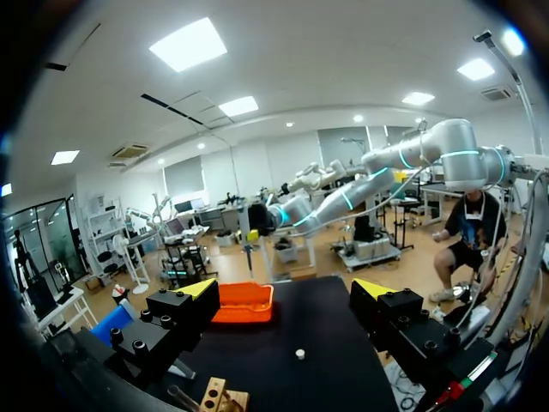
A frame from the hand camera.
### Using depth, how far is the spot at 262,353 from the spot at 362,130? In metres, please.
6.05 metres

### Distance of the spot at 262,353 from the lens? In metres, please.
0.41 metres

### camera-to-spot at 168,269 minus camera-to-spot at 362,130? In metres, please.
-2.49 metres

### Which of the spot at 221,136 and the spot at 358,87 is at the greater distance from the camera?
The spot at 221,136

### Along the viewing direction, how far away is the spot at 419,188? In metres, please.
2.79 metres

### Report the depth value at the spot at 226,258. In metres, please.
3.15 metres

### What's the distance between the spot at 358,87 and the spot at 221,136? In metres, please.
3.23 metres

